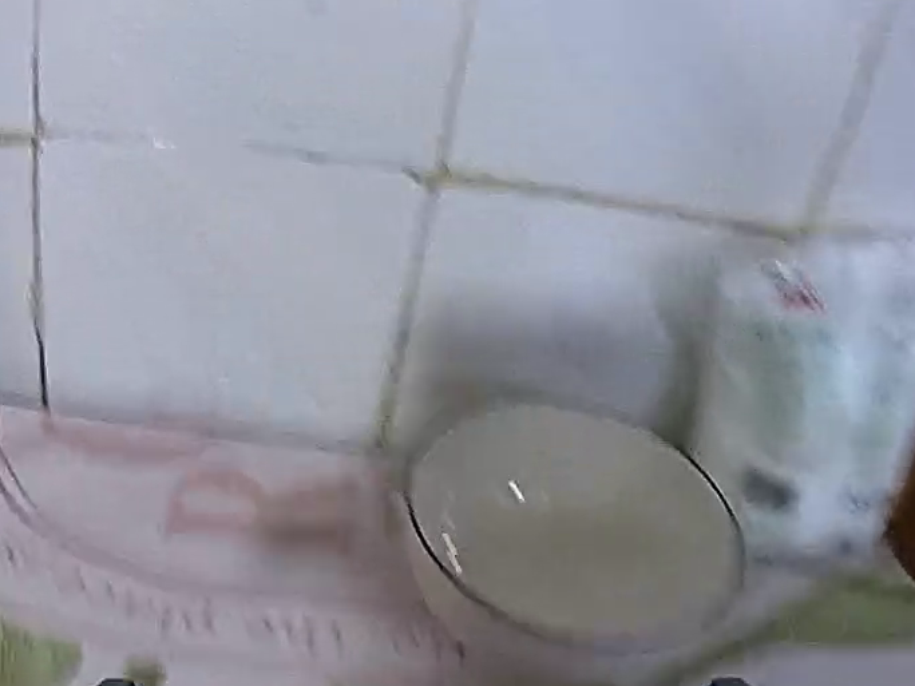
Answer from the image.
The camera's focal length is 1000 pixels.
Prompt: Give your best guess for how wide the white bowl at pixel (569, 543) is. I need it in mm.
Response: 118 mm

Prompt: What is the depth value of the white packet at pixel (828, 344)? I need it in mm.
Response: 367 mm

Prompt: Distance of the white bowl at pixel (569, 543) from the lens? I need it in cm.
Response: 37.7 cm

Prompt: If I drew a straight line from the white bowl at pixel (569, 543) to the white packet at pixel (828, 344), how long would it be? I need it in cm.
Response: 13.0 cm

